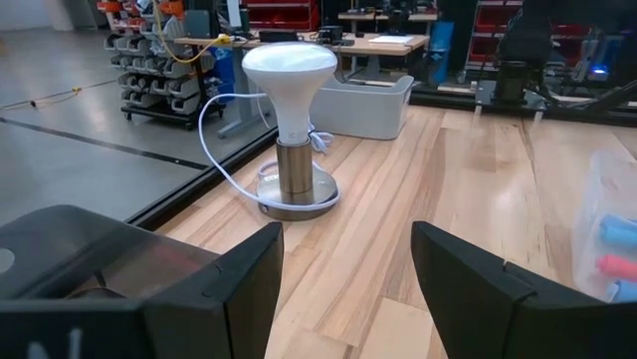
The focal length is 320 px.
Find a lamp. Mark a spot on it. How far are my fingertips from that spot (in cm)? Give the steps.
Where the fingertips would meet: at (351, 239), depth ≈ 11.0 cm
Lamp: at (289, 68), depth ≈ 29.1 cm
Ahead = object depth - fingertip depth = 29.1 - 11.0 = 18.1 cm
Right of the fingertips ≈ -3.9 cm
Down from the fingertips ≈ -12.2 cm
Distance = √(ahead² + right² + down²) = √(18.1² + (-3.9)² + (-12.2)²) = 22.2 cm
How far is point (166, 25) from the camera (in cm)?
262.4
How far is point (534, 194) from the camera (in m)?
0.401
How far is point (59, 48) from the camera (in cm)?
533.1
